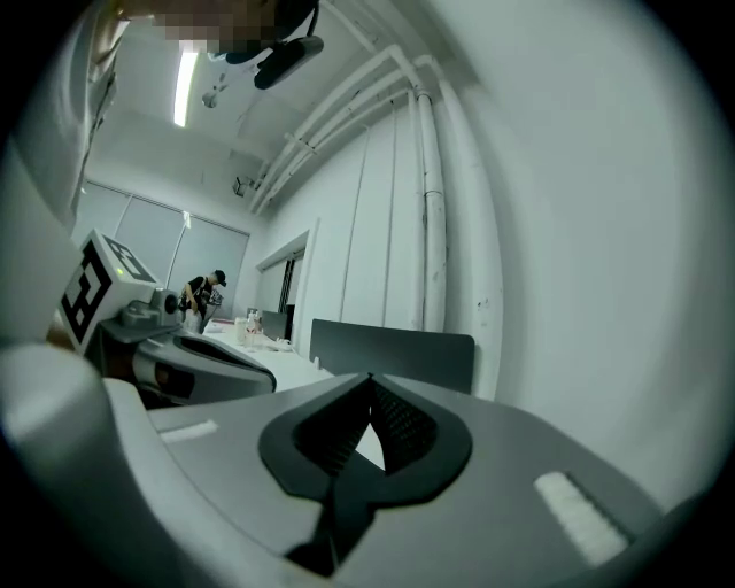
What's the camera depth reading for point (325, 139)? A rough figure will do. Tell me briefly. 1.4 meters.
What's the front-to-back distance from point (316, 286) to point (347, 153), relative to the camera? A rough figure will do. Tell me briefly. Something like 0.2 meters.
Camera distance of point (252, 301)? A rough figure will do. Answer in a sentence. It's about 2.8 meters away.
